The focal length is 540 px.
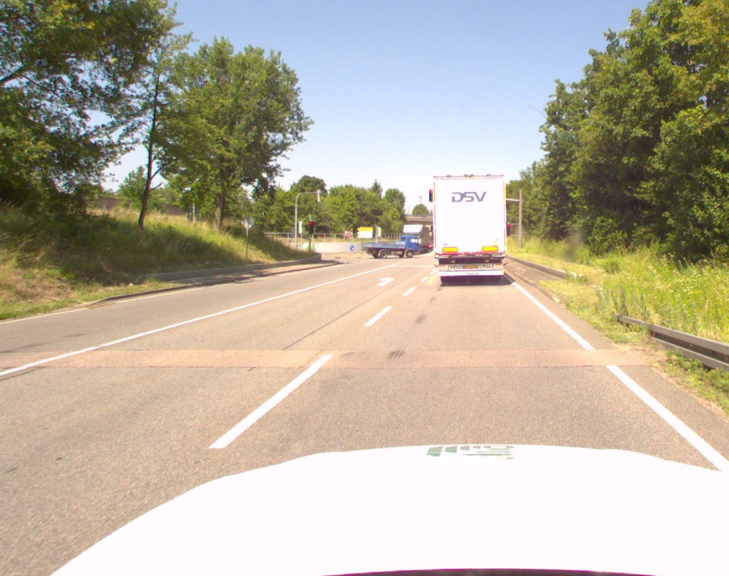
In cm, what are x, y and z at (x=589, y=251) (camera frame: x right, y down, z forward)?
(1065, -168, 2390)

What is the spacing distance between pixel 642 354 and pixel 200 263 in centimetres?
2464

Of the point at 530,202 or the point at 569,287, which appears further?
the point at 530,202

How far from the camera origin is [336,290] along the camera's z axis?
18.5 m

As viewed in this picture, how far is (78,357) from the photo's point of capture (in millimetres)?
8127

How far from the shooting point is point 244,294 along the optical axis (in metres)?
17.8

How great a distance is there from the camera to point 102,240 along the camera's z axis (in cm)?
2454

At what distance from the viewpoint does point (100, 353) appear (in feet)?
27.6

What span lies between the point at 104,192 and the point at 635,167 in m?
21.2

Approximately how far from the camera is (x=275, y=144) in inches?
1369

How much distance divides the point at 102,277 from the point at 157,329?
1167 cm

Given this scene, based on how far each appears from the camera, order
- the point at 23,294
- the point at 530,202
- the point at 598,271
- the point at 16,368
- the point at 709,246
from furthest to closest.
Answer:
the point at 530,202, the point at 598,271, the point at 23,294, the point at 709,246, the point at 16,368

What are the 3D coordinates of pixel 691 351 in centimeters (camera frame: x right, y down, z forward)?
(396, 77, 598)

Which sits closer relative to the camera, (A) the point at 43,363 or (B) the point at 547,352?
(B) the point at 547,352

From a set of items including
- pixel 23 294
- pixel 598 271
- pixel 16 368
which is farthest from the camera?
pixel 598 271

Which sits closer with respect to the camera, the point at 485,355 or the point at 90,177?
the point at 485,355

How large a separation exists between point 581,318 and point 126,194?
259 ft

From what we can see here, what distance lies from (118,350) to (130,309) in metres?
6.42

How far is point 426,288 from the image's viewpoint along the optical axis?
59.7 ft

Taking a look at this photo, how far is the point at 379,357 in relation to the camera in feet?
24.0

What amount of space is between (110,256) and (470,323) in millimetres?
18011

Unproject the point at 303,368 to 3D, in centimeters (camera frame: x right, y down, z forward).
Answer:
(-66, 95, 695)

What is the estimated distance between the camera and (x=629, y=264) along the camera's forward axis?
1888cm
